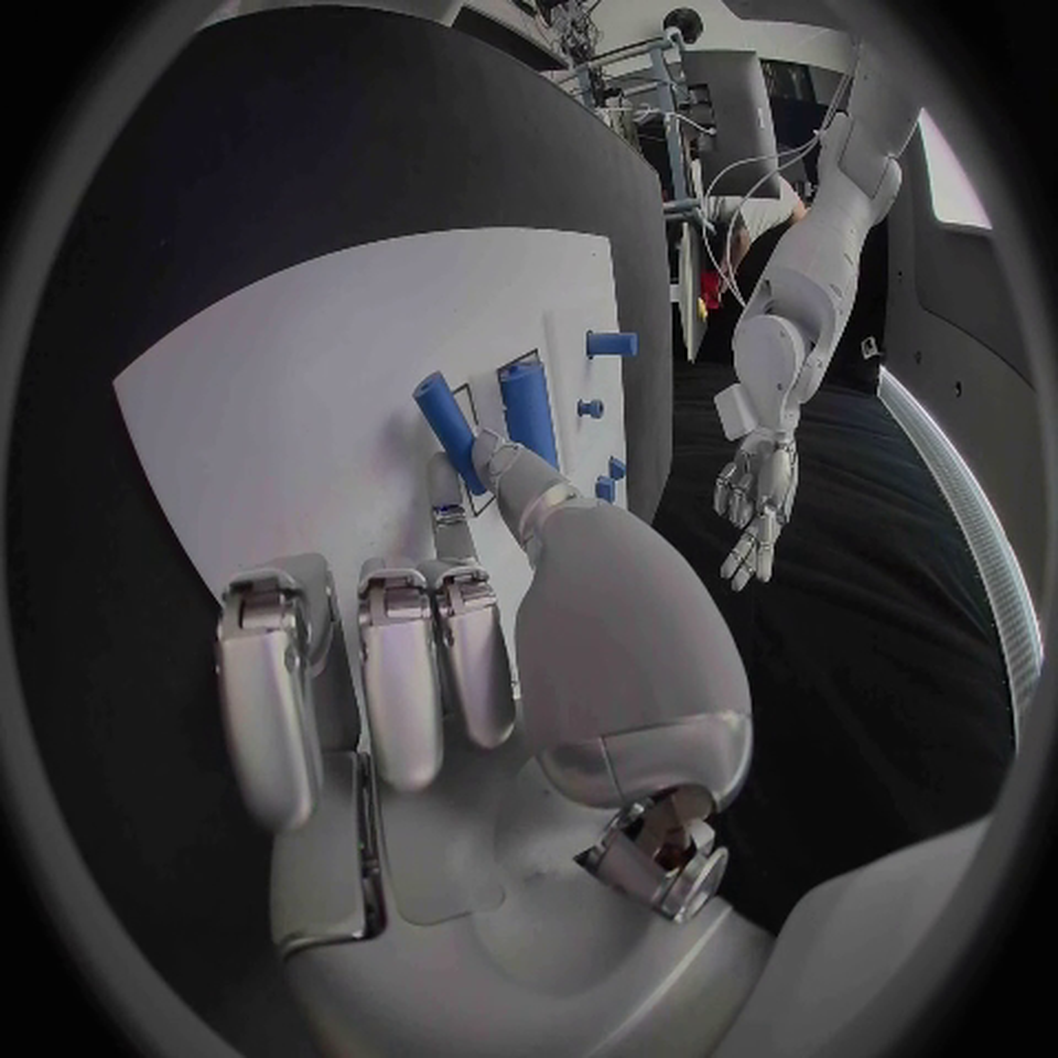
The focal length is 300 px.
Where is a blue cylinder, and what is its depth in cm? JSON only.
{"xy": [523, 386], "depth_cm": 15.1}
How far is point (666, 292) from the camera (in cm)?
51.4
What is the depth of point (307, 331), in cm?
8.6
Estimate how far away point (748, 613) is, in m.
0.765
